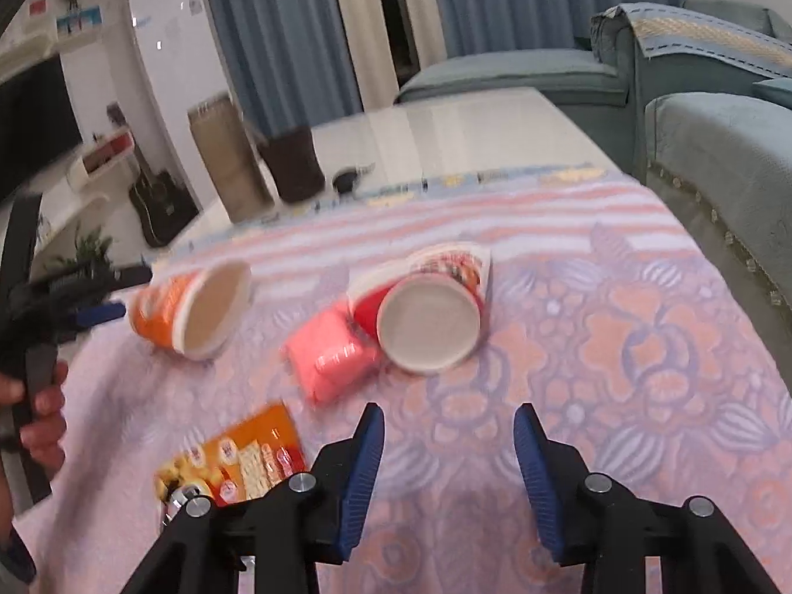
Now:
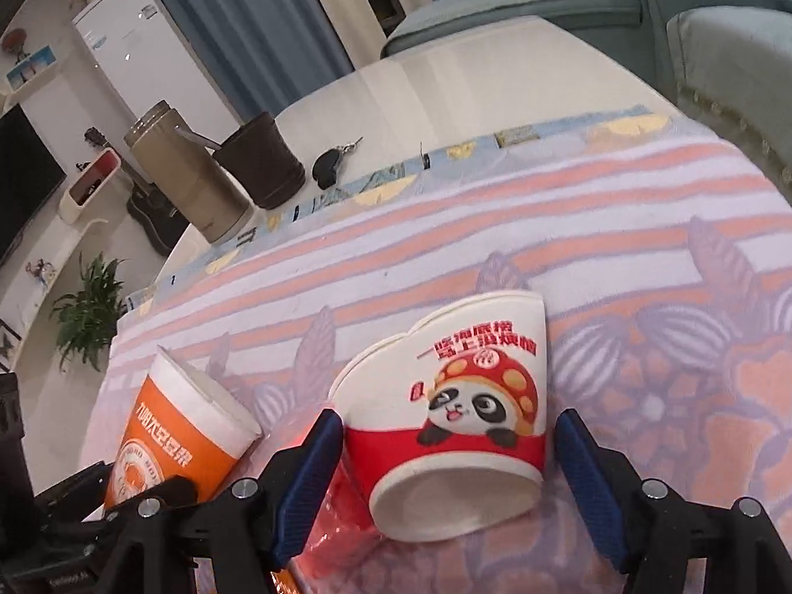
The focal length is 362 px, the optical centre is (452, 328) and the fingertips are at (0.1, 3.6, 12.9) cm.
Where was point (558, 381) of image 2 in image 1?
[495, 293]
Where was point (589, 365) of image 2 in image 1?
[515, 285]
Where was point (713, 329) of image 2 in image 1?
[597, 273]
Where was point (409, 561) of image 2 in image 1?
[386, 392]
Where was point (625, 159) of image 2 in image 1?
[563, 192]
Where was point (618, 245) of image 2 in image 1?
[545, 232]
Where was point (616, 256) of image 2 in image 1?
[542, 237]
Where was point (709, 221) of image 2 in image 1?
[608, 224]
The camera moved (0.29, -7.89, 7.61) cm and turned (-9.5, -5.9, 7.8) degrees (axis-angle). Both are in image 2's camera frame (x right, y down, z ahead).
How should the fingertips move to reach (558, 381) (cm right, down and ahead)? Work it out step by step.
In image 1: (495, 293)
Lens distortion: small
Without the rotation = (495, 293) rotated by (9.5, 5.9, -7.8) degrees = (526, 221)
Shift in y = 221 - 381 = -160 px
Pixels from centre = 221 - 328 = -107 px
Depth = (focal length * move down - pixels from centre * move ahead) / shift = (362 * (-7.89) - (-107) * 7.61) / (-160) = (-2856.18 - (-814.27)) / (-160) = -2041.91 / (-160) = 12.8 cm
Right of the camera ~ 3.9 cm
Down from the camera ~ 2.0 cm
Offset = (right, down, depth) - fingertips = (3.9, 2.0, 12.8) - (0.1, 3.6, 12.9) = (3.8, -1.6, -0.1) cm
If I closed now, would that point be between the fingertips? maybe
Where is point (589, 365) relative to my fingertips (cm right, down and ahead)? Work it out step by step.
In image 1: (515, 285)
Lens distortion: small
Without the rotation = (515, 285) rotated by (9.5, 5.9, -7.8) degrees = (546, 209)
Shift in y = 209 - 365 = -156 px
Pixels from centre = 209 - 328 = -119 px
Depth = (focal length * move down - pixels from centre * move ahead) / shift = (362 * (-7.89) - (-119) * 7.61) / (-156) = (-2856.18 - (-905.59)) / (-156) = -1950.59 / (-156) = 12.5 cm
Right of the camera ~ 5.0 cm
Down from the camera ~ 1.3 cm
Offset = (right, down, depth) - fingertips = (5.0, 1.3, 12.5) - (0.1, 3.6, 12.9) = (4.9, -2.3, -0.4) cm
If I closed now, would that point be between the fingertips? no
